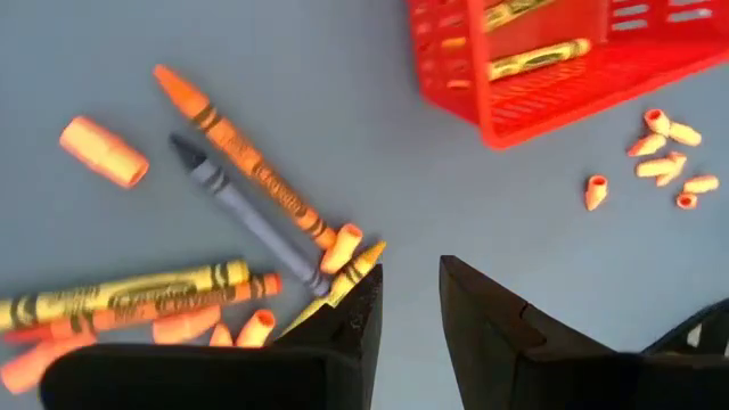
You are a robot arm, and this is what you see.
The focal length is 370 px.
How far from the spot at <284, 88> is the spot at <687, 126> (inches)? 11.9
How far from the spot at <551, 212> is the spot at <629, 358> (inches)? 8.8
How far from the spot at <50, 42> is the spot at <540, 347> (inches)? 5.9
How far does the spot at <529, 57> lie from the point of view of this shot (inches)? 7.0
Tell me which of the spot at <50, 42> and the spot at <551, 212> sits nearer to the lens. spot at <50, 42>
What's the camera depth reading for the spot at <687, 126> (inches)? 10.8
